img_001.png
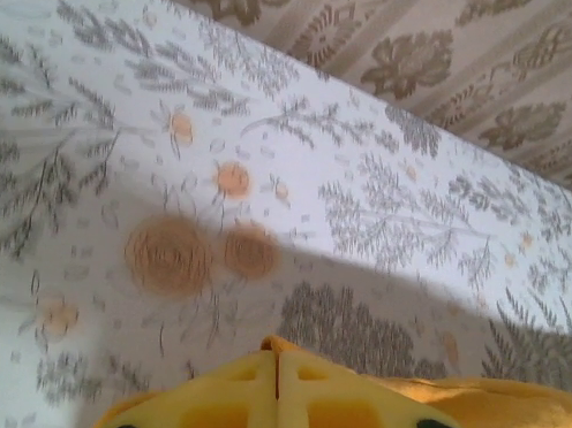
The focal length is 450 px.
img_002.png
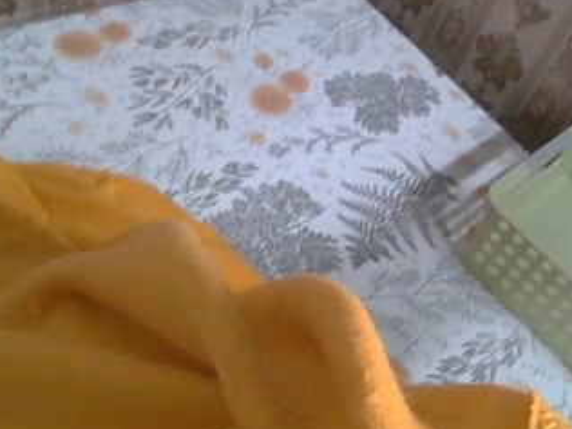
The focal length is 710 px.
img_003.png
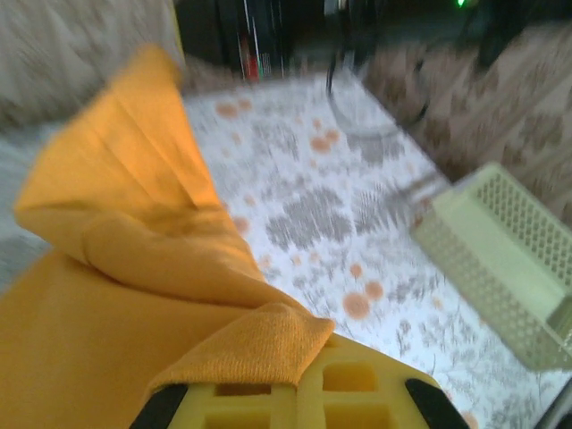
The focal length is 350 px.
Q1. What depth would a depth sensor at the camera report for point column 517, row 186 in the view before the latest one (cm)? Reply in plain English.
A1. Point column 517, row 186 in the view before the latest one has a depth from the camera of 57.0 cm.

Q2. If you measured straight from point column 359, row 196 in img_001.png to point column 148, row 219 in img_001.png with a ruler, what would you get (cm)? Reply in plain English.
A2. A string stretched from point column 359, row 196 in img_001.png to point column 148, row 219 in img_001.png would measure 13.6 cm.

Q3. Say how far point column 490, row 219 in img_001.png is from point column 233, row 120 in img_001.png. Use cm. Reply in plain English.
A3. Measured in 3D, the distance from point column 490, row 219 in img_001.png to point column 233, row 120 in img_001.png is 22.5 cm.

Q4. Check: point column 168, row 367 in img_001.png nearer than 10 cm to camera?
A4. Nope.

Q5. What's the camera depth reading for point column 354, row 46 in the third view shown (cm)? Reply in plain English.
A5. Measured from the camera, point column 354, row 46 in the third view shown is 18.0 cm away.

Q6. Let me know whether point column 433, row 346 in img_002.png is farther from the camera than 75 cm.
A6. Nope.

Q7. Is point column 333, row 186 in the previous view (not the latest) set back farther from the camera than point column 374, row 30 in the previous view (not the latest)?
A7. Nope.

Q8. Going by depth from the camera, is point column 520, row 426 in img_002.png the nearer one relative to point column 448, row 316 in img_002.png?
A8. Yep.

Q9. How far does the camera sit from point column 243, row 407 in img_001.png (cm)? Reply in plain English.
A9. Point column 243, row 407 in img_001.png sits 6.9 cm from the camera.

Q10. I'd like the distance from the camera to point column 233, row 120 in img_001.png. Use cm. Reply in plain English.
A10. Along the camera's viewing axis, point column 233, row 120 in img_001.png is 25.0 cm out.

